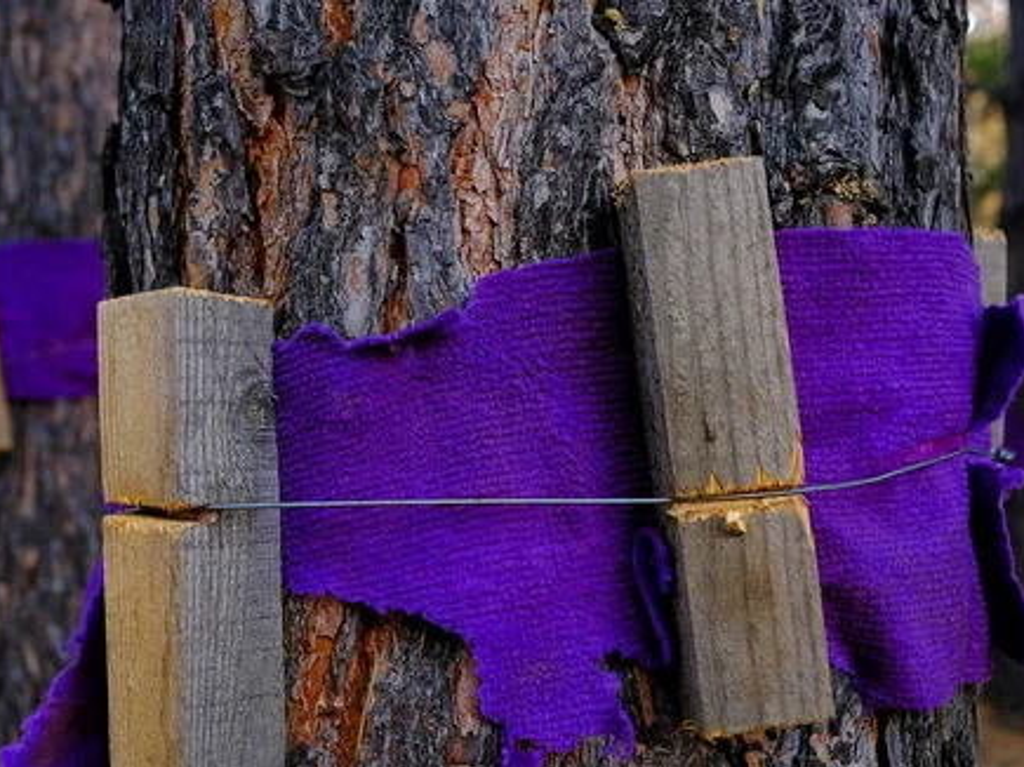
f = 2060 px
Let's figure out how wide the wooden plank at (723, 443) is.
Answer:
5.4 centimetres
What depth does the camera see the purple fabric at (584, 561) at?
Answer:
78.3 centimetres
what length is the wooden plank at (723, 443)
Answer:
20.6 centimetres
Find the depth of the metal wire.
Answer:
76.1 centimetres
